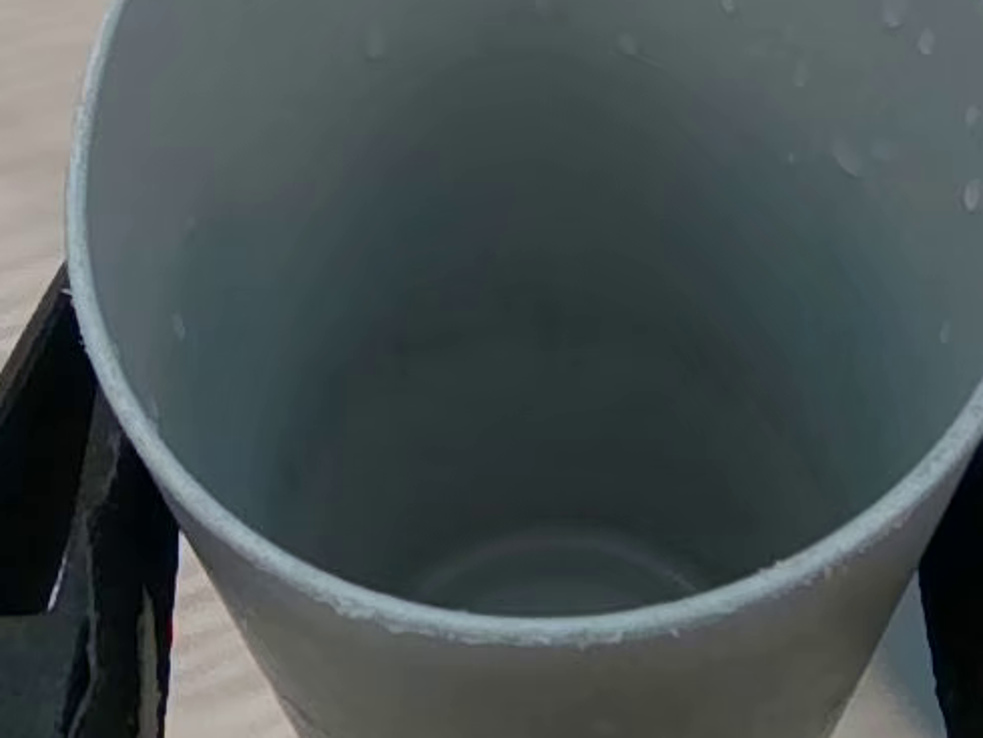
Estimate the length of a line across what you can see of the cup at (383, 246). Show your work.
Real span ≈ 6.1 cm
Opposite edges: (86, 93), (929, 529)
Span in pixels = sqrt((929 - 86)^2 + (529 - 93)^2) = 949 px
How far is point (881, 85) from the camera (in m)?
0.103
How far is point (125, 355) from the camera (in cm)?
8.8
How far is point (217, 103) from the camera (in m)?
0.108
